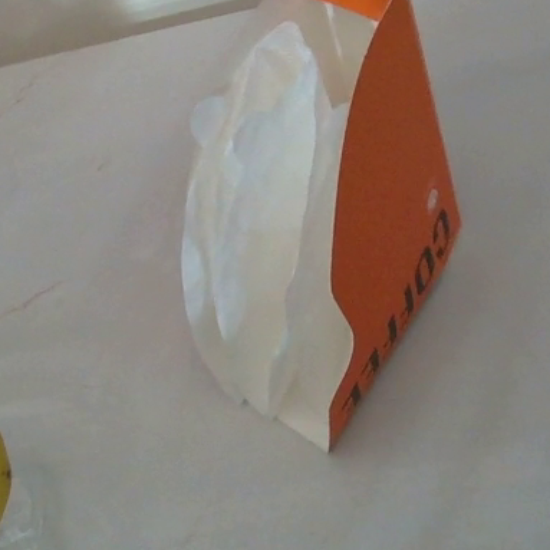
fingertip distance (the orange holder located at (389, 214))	11.9 centimetres.
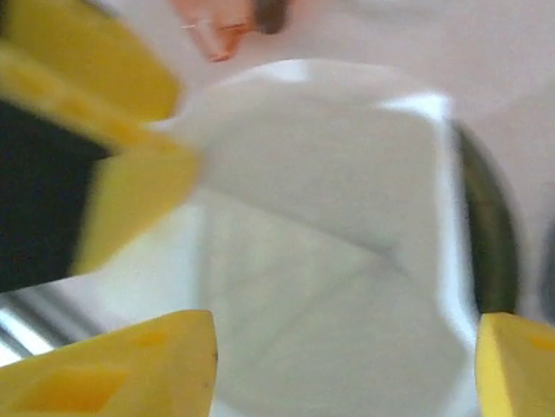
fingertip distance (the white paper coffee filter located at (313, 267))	8.4 centimetres.
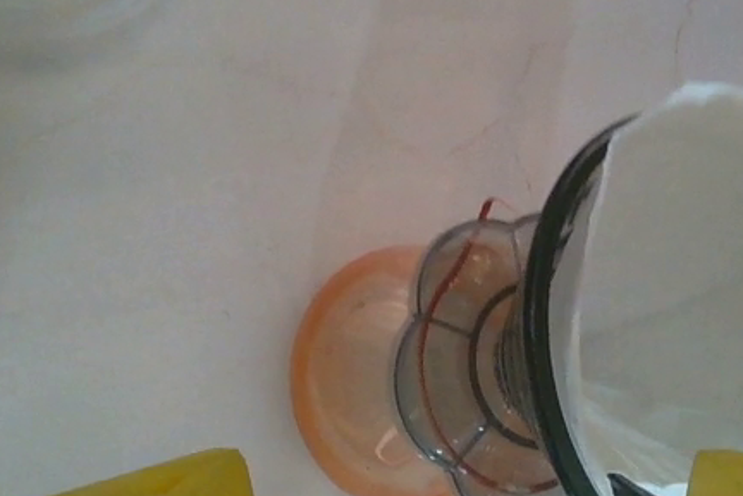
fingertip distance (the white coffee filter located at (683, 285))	9.6 centimetres.
